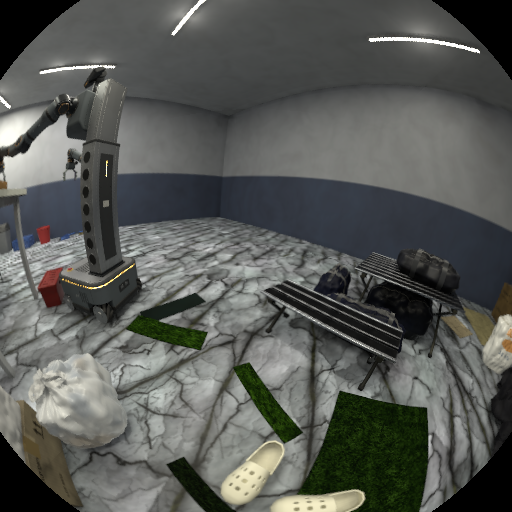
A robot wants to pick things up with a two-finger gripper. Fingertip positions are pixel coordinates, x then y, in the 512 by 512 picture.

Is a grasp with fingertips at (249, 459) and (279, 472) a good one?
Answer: No

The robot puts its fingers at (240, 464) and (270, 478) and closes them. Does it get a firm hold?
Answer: Yes

